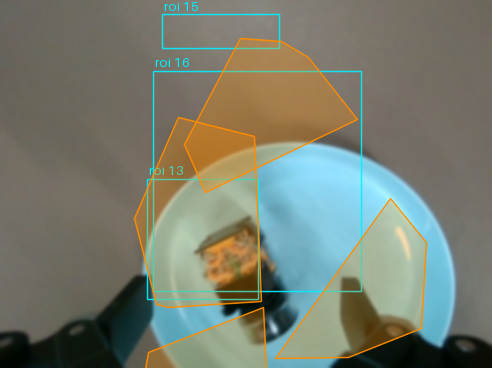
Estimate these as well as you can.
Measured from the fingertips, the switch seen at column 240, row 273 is 2.1 centimeters away.
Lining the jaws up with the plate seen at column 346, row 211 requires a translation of 6.0 centimeters to the right and 3.6 centimeters up.
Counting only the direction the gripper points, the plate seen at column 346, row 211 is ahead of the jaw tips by 3.7 centimeters.
